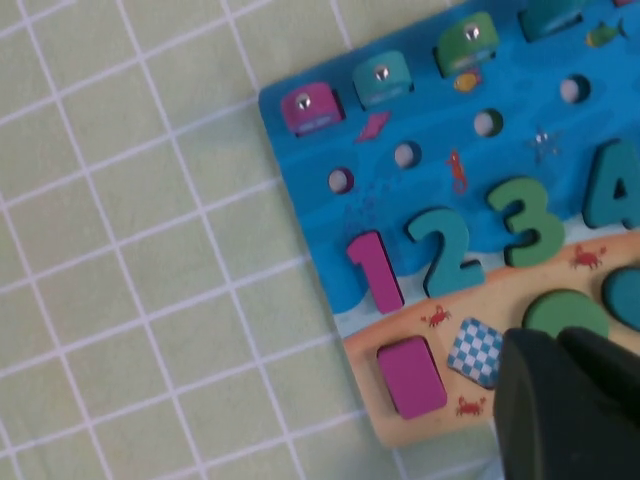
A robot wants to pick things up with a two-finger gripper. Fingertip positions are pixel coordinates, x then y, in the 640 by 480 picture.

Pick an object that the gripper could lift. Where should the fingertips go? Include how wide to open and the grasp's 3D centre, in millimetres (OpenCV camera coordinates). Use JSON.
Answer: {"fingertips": [[407, 162], [476, 339]], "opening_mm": 86, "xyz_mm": [54, 2, 277]}

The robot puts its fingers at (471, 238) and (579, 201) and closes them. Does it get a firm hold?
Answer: No

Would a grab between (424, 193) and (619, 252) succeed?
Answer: No

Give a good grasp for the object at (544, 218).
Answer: [[489, 134], [559, 307]]

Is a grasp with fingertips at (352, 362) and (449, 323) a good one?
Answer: Yes

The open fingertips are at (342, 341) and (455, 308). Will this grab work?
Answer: No

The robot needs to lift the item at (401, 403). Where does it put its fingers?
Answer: [[363, 385], [459, 353]]

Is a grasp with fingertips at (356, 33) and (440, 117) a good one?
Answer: Yes

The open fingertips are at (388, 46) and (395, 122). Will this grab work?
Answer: Yes

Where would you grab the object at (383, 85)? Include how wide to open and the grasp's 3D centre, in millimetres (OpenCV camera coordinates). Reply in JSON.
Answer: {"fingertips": [[371, 47], [396, 125]], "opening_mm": 36, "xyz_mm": [27, -71, 271]}

